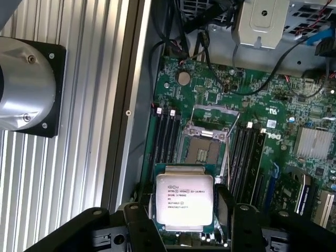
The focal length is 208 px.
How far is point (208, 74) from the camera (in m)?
0.316
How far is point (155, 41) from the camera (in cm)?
23.7
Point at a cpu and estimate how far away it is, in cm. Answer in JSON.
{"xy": [184, 199], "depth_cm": 13.8}
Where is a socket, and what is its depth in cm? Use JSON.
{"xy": [204, 150], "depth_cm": 32.2}
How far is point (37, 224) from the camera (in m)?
0.396
